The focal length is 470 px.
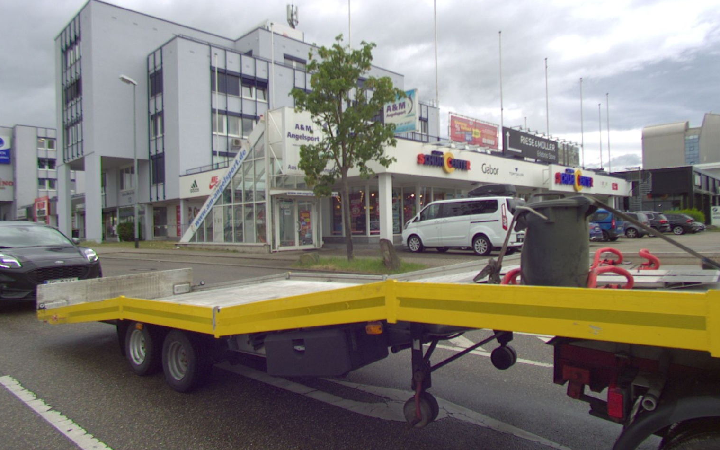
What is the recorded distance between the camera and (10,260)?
7673mm

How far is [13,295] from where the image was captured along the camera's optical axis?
7.55 meters

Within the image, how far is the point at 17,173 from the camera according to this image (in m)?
69.8

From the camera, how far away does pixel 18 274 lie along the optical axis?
25.0 ft

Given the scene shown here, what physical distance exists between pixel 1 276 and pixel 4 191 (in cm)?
7941

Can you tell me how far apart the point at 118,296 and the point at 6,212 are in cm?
8640

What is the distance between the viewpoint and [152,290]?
7065mm

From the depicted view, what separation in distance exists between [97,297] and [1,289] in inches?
91.8

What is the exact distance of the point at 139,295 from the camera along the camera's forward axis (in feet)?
22.7

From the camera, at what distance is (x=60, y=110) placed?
3895 centimetres

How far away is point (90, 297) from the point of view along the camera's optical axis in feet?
21.1

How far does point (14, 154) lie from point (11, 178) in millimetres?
3832

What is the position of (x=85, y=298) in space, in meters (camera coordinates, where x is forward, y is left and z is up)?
(6.38, 3.69, -0.97)

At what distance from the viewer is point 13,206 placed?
7204cm

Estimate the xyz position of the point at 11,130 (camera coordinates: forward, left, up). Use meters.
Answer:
(71.59, 52.93, 13.93)

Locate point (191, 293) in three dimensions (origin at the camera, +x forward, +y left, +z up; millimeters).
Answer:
(7531, 2674, -1051)

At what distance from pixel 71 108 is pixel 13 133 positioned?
46616mm
